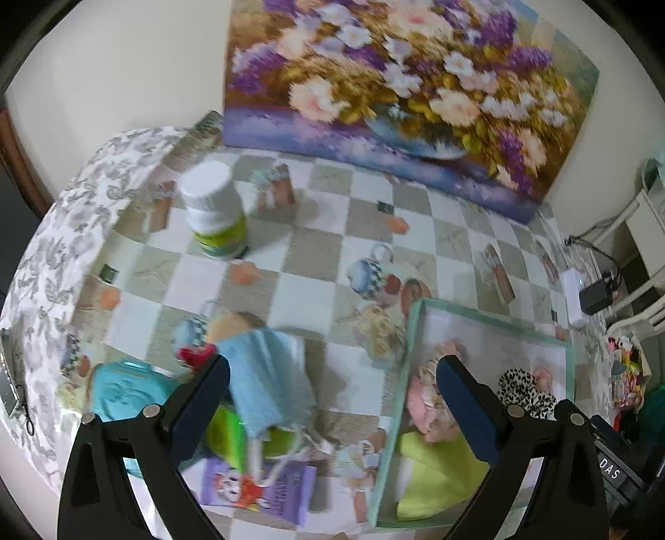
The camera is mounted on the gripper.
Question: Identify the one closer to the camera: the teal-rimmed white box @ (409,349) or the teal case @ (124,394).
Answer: The teal case.

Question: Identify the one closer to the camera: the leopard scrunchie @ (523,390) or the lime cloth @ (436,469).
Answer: The lime cloth.

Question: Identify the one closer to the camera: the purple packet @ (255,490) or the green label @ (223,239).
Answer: The purple packet.

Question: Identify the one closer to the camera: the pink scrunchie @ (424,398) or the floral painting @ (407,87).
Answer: The pink scrunchie.

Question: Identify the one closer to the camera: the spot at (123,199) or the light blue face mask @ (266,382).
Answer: The light blue face mask @ (266,382).

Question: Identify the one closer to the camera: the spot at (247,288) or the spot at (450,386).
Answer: The spot at (450,386).

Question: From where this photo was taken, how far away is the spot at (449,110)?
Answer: 28 centimeters.

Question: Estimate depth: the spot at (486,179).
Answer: 35 centimeters.

